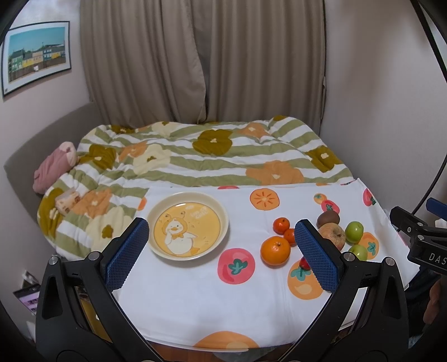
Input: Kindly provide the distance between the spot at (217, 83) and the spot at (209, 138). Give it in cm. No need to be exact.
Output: 49 cm
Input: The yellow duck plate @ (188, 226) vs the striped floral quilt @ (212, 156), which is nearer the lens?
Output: the yellow duck plate
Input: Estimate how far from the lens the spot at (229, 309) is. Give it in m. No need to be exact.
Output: 0.23 m
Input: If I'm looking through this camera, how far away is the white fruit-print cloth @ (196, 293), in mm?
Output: 263 mm
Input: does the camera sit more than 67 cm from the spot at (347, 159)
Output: yes
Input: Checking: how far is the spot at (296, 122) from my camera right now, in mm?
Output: 1119 mm
